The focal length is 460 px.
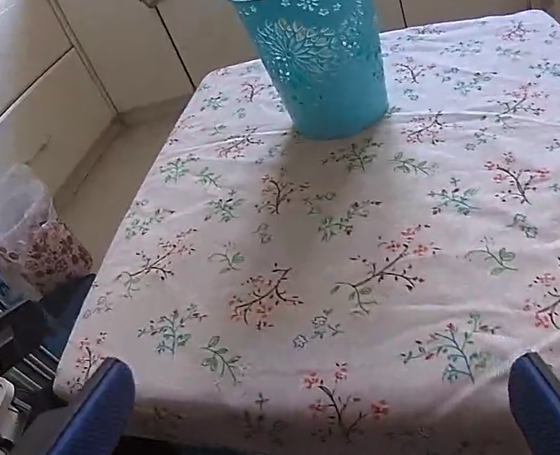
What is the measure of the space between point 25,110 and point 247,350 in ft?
4.416

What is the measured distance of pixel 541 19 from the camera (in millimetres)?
483

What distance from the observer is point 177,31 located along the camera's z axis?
4.554 ft

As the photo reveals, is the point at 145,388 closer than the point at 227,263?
Yes

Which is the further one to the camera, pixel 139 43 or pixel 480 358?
pixel 139 43

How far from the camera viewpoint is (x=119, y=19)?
54.47 inches

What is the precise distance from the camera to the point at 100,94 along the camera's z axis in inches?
63.43

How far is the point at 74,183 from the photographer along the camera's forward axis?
4.920 feet

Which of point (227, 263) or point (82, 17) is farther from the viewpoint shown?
point (82, 17)

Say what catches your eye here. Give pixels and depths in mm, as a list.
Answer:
- perforated turquoise plastic bucket [326, 60]: 380 mm

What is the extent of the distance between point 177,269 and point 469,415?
0.258 m

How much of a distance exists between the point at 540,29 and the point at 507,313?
41.3cm

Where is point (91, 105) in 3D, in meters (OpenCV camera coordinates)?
(-0.704, -0.447, 1.573)

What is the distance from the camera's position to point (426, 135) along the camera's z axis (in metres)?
0.399

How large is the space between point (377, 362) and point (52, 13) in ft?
5.387

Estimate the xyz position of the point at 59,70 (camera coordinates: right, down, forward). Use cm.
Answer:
(-77.6, -54.2, 141.7)

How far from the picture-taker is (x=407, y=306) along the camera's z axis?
28.2 cm

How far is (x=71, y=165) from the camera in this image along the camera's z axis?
4.839ft
